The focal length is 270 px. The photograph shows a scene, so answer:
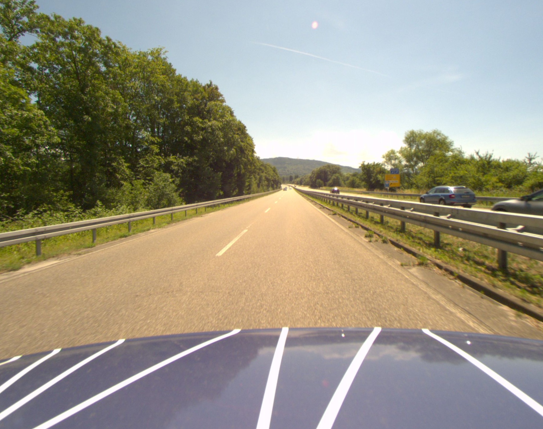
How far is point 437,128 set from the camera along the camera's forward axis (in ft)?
145

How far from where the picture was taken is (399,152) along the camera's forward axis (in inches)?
2072

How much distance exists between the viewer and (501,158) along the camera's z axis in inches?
988

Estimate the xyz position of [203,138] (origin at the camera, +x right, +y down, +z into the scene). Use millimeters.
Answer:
(-7518, -8584, 30333)

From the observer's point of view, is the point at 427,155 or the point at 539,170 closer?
the point at 539,170

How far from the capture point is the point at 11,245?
22.0 feet

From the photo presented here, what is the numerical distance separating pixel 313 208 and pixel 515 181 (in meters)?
16.5

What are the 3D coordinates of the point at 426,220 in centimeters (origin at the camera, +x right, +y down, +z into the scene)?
(427, 16, 729)

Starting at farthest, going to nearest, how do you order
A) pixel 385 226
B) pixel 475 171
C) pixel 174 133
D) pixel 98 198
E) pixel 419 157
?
pixel 419 157 > pixel 174 133 > pixel 475 171 > pixel 98 198 > pixel 385 226

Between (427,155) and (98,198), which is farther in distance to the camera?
(427,155)

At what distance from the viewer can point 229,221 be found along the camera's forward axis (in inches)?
593

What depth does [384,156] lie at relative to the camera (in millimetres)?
53196

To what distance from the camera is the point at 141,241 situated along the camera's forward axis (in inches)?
389

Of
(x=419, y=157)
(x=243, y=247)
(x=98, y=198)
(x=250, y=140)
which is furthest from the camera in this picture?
(x=419, y=157)

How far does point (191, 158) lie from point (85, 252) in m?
21.7

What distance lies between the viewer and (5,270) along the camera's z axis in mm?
6618

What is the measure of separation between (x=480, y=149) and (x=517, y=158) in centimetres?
293

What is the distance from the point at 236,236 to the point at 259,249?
261 centimetres

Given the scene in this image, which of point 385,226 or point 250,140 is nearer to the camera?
point 385,226

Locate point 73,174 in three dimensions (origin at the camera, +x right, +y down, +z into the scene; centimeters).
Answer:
(-1965, -405, 2809)

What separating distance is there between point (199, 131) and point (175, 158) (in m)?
4.93

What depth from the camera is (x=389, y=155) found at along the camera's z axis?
50.9m

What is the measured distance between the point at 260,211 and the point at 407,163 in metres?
42.3
